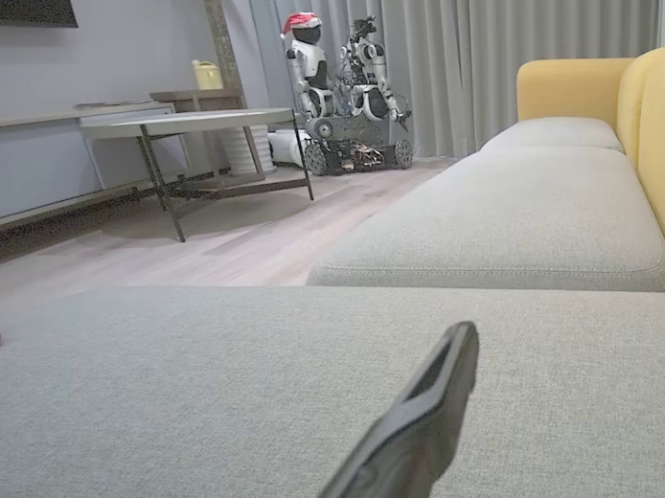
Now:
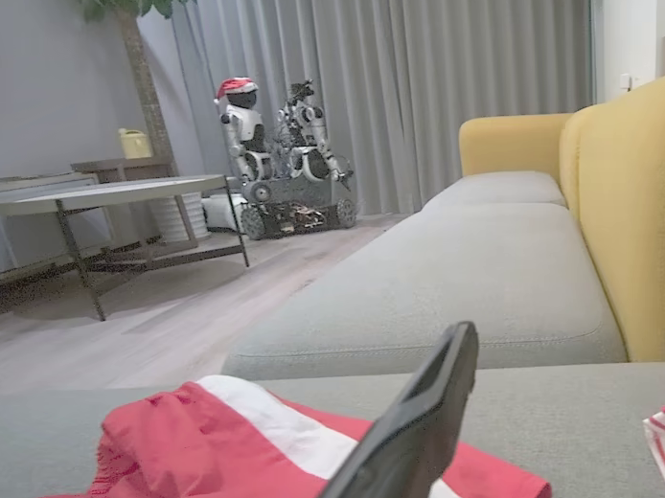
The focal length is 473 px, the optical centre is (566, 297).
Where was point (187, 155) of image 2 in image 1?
[255, 89]
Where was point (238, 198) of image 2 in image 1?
[303, 134]
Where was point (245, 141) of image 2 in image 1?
[309, 77]
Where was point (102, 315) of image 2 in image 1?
[182, 237]
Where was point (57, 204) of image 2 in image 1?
[142, 129]
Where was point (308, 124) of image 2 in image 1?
[369, 62]
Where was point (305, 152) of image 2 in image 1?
[365, 91]
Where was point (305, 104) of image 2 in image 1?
[367, 41]
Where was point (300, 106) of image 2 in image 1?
[362, 43]
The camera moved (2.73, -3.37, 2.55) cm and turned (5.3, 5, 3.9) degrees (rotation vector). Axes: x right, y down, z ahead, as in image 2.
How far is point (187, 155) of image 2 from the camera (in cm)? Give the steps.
In image 1: (255, 89)
Lens distortion: too large to triangulate
Estimated depth: about 323.3 cm
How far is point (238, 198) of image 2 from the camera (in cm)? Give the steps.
In image 1: (303, 134)
Lens distortion: small
Corrected for the turn = (303, 134) rotated by (-5.3, -5, -3.9) degrees = (244, 194)
Disparity in x = 244 - 238 = 6 px, too small to triangulate
Estimated depth: about 305.4 cm
